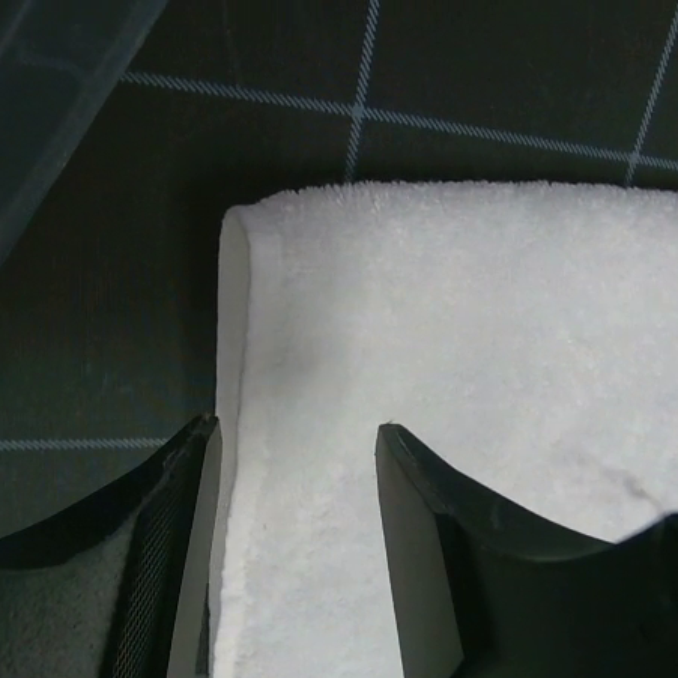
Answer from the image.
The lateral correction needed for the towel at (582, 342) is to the right.
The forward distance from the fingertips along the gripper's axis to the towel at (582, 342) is 57 mm.
